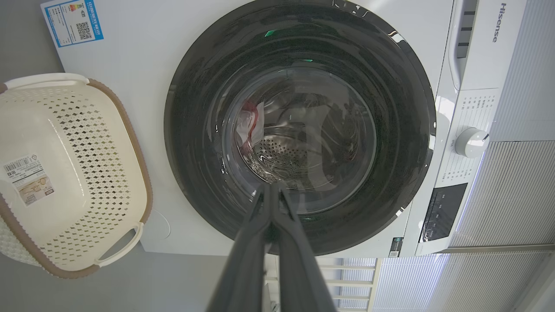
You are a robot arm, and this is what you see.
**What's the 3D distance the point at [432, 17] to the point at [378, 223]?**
337 millimetres

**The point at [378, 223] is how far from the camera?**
388 millimetres

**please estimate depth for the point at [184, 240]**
514 millimetres

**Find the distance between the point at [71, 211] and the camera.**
392 millimetres

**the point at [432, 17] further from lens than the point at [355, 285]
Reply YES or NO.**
NO

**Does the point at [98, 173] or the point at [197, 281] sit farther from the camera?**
The point at [197, 281]

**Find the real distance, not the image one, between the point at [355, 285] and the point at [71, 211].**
1447 millimetres

